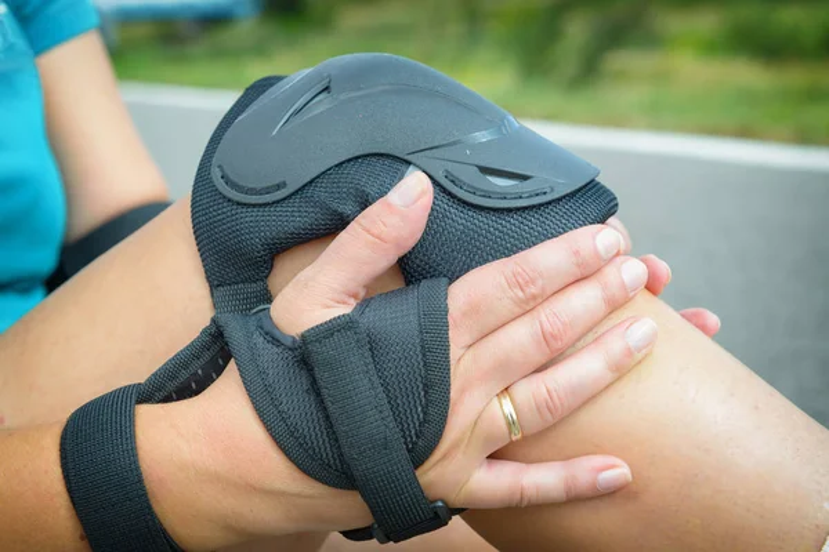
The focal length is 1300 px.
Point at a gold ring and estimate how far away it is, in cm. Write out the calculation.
Pixel: (510, 414)
Edges: (502, 391), (517, 439)
Size in pixels = sqrt((517 - 502)**2 + (439 - 391)**2) = 50 px
Physical size ~ 1.9 cm
Depth = focal length * physical size / size in pixels = 1300 * 1.9 / 50 = 49.4 cm
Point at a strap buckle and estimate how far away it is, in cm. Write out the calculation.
Pixel: (419, 527)
Edges: (376, 540), (451, 512)
Size in pixels = sqrt((451 - 376)**2 + (540 - 512)**2) = 80 px
Physical size ~ 3.0 cm
Depth = focal length * physical size / size in pixels = 1300 * 3.0 / 80 = 48.8 cm
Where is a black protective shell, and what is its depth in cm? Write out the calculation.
Pixel: (391, 129)
Edges: (234, 123), (596, 170)
Size in pixels = sqrt((596 - 234)**2 + (170 - 123)**2) = 365 px
Physical size ~ 14.7 cm
Depth = focal length * physical size / size in pixels = 1300 * 14.7 / 365 = 52.4 cm
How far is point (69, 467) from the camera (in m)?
0.493
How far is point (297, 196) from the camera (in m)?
0.517
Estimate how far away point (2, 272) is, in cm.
61.7
